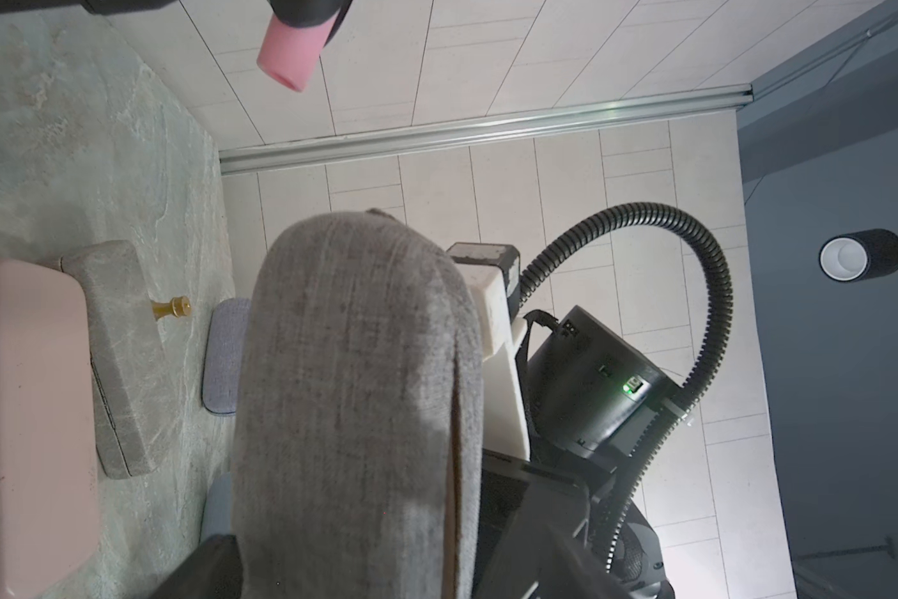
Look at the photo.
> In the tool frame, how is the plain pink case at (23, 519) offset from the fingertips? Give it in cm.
In the end effector's own frame, reaching the plain pink case at (23, 519) takes a move of 17.5 centimeters to the left, 9.0 centimeters down and 7.6 centimeters forward.
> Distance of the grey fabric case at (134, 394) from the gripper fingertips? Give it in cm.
The grey fabric case at (134, 394) is 26.9 centimeters away.
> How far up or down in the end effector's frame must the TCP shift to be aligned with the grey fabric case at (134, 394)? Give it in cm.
For the arm to point straight at the grey fabric case at (134, 394), its up/down shift in the end effector's frame is 9.8 centimeters down.
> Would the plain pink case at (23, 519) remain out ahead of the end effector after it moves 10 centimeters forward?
No
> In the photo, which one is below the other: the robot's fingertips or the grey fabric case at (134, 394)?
The robot's fingertips appear below the grey fabric case at (134, 394) in the photo.
